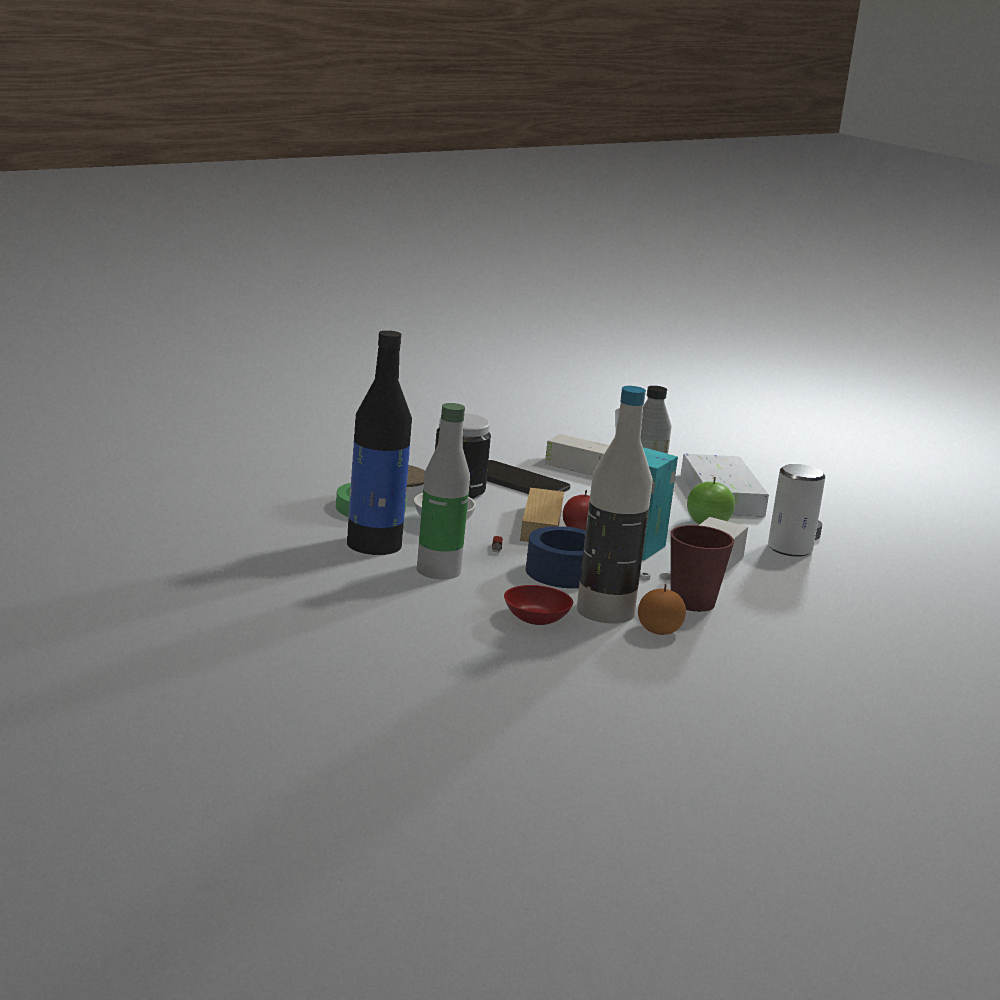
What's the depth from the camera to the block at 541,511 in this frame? 242 centimetres.
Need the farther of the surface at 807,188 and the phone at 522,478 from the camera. The surface at 807,188.
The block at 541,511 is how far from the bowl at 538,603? 28 centimetres.
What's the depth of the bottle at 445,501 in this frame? 219 centimetres.
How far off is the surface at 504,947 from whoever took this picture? 147 centimetres.
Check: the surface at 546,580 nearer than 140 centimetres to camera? No.
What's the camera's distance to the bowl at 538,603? 217 centimetres.
